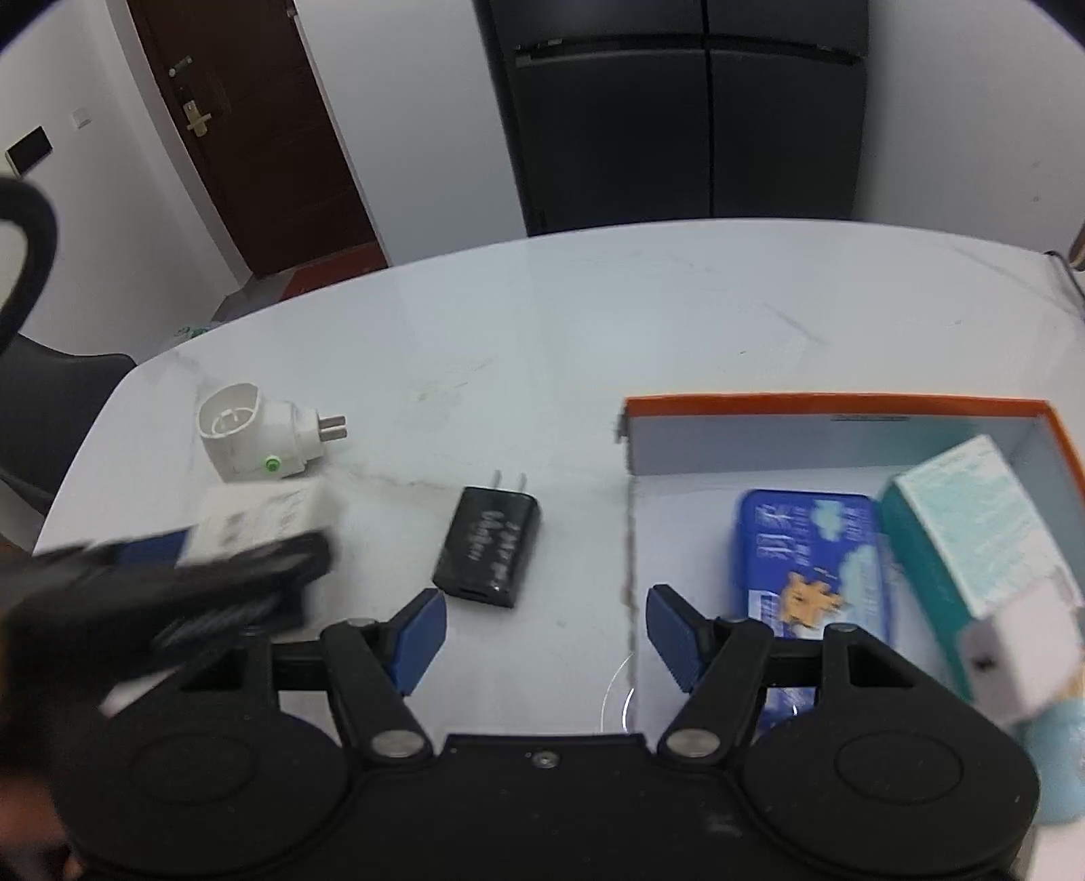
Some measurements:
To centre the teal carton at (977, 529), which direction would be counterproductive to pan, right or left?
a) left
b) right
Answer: a
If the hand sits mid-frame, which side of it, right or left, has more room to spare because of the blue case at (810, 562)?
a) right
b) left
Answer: b
